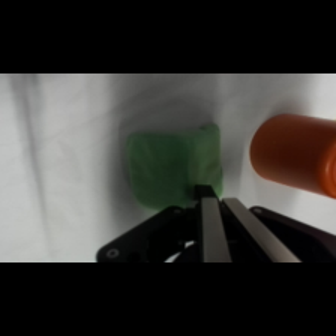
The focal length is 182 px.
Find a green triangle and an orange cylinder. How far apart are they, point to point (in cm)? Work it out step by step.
Green triangle: pixel (174, 168), depth: about 15.9 cm
Orange cylinder: pixel (294, 156), depth: about 15.7 cm
Gap across the image: about 10.4 cm
Depth gap = 15.9 - 15.7 = 0.2 cm
Straight-line distance = sqrt(gap across the image^2 + depth gap^2) = sqrt(10.4^2 + 0.2^2) = 10.4 cm
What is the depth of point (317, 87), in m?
0.20
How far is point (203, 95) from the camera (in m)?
0.19
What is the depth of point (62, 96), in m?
0.17
